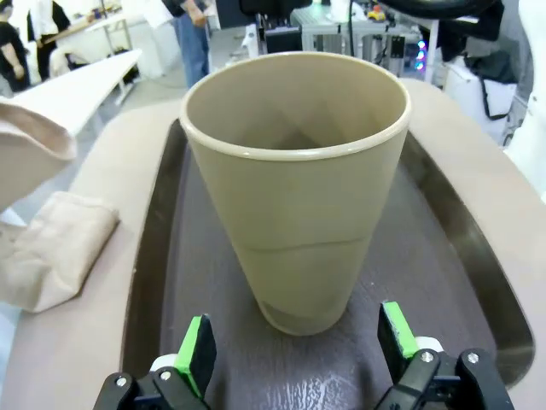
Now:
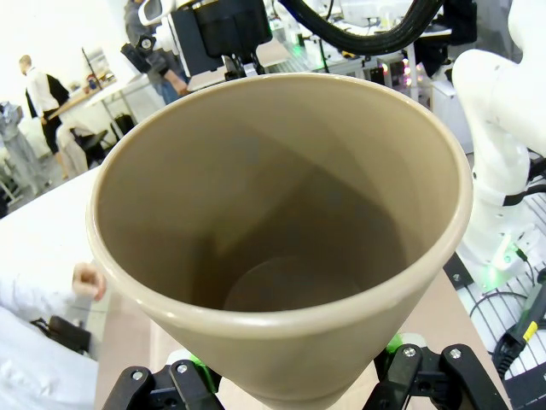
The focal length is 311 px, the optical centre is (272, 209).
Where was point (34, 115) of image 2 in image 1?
[31, 38]
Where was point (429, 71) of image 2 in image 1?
[446, 57]
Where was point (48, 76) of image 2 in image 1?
[53, 2]
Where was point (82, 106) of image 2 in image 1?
[81, 33]
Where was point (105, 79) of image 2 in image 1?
[111, 10]
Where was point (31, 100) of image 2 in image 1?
[31, 22]
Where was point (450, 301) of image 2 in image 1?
[538, 200]
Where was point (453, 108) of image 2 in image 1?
[467, 91]
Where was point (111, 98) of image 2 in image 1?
[114, 27]
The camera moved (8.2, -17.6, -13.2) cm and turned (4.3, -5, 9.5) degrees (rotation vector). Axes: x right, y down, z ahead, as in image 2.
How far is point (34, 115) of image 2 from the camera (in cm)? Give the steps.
In image 1: (31, 38)
Lens distortion: too large to triangulate
Depth ≈ 307.3 cm
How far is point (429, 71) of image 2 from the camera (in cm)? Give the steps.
In image 1: (446, 57)
Lens distortion: too large to triangulate
Depth ≈ 195.4 cm
